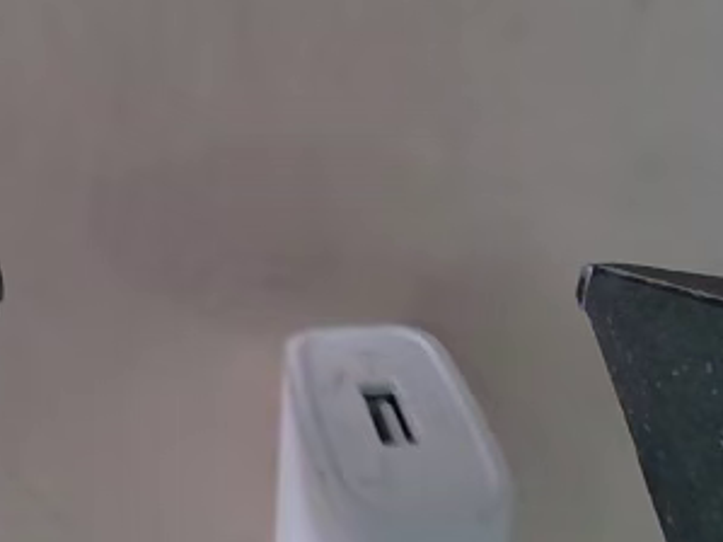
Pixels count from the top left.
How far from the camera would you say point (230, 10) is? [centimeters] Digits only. 11.1
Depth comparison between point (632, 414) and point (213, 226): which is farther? point (213, 226)
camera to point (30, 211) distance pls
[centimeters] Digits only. 11.6
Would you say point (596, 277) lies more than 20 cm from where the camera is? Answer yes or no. No.
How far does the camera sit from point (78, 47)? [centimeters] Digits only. 10.8
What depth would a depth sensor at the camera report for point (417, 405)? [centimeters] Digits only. 12.3
